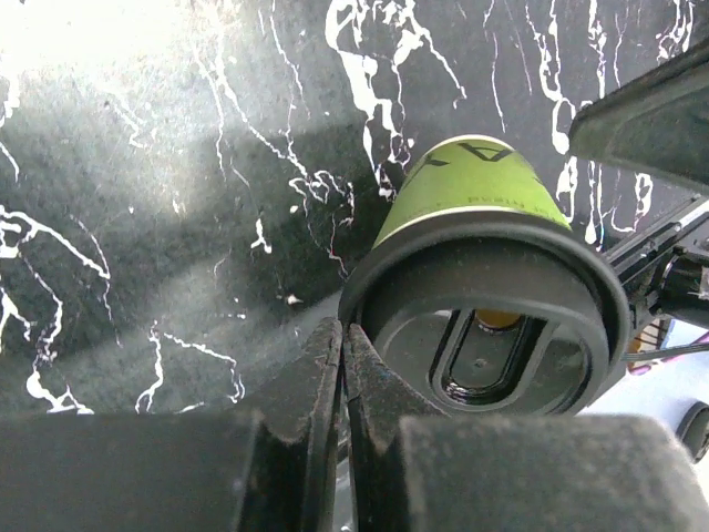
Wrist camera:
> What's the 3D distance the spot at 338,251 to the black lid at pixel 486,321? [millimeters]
~109 millimetres
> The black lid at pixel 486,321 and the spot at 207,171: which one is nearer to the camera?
The black lid at pixel 486,321
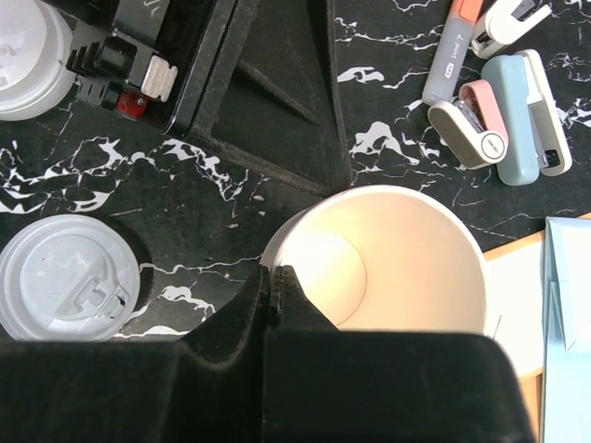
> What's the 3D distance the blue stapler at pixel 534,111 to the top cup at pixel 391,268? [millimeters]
~222 millimetres
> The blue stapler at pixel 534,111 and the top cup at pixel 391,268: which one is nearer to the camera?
The top cup
